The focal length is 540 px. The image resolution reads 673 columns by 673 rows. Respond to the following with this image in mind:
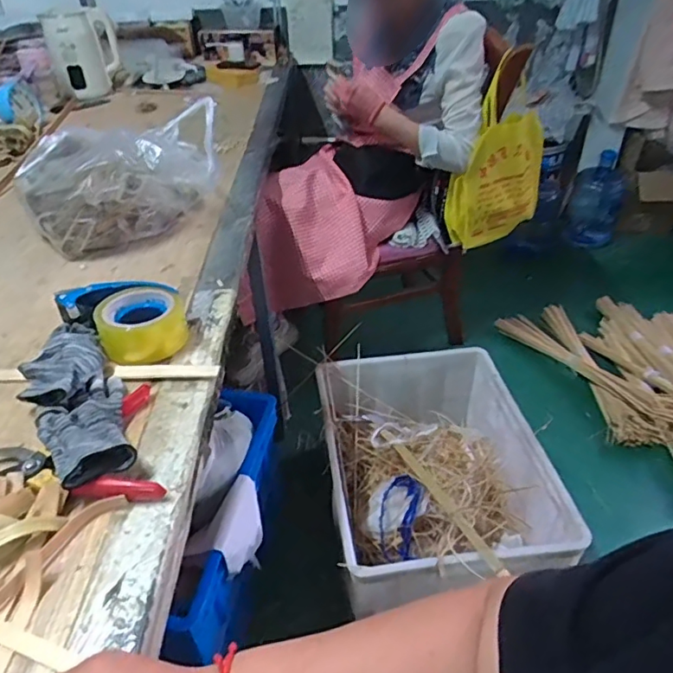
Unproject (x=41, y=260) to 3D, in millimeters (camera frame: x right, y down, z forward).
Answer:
(-477, -122, 869)

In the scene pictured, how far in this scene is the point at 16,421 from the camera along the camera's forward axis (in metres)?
0.593

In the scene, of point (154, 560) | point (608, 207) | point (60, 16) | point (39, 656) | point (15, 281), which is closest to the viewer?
point (39, 656)

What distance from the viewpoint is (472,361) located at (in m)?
1.318

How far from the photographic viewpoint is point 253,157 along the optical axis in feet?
3.775

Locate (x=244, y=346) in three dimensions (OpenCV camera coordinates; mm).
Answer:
(-235, 25, 1369)

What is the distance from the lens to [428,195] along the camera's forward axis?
131.5 cm

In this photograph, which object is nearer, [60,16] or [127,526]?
[127,526]

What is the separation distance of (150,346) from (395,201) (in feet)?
2.682

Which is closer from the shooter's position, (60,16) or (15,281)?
(15,281)

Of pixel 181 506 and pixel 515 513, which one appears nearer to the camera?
pixel 181 506

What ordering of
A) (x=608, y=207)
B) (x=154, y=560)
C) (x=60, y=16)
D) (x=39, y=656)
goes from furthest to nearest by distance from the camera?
(x=608, y=207), (x=60, y=16), (x=154, y=560), (x=39, y=656)

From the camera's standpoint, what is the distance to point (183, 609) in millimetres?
774

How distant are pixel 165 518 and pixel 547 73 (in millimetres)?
1876

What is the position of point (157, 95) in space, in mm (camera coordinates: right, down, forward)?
(-491, -659, 1469)

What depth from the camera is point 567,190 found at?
2.100 meters

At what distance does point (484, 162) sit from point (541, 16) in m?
0.657

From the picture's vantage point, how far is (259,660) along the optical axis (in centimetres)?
36.0

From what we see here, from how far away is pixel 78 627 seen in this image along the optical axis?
423 millimetres

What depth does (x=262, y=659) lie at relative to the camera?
36.1cm

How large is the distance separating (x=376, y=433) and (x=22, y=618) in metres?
0.789

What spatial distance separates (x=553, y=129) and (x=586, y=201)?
1.812 ft

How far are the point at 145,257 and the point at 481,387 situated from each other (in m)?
0.821
